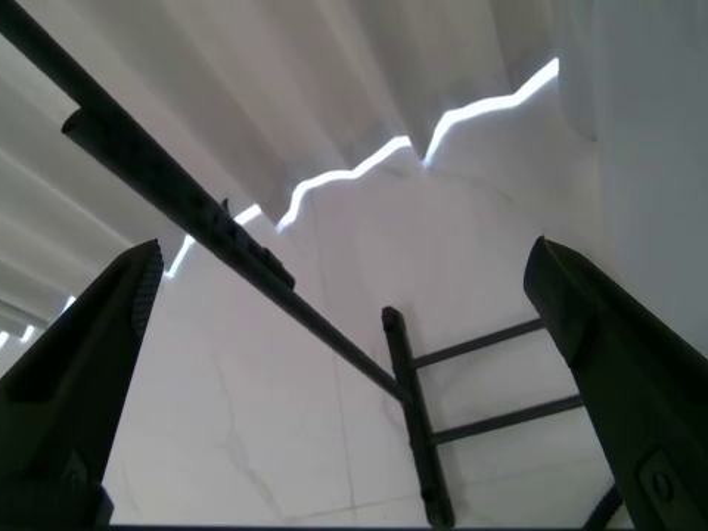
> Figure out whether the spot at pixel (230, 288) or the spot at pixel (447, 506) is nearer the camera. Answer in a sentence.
The spot at pixel (447, 506) is in front.
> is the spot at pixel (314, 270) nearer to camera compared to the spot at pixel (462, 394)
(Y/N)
N
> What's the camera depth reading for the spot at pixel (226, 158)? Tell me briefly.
About 112.1 cm from the camera.
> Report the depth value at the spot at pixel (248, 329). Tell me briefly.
Maybe 114.3 cm.
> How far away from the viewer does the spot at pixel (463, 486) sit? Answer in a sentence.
It's 79.7 cm away.
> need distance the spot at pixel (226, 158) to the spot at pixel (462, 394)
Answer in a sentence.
That's roughly 73.4 cm.
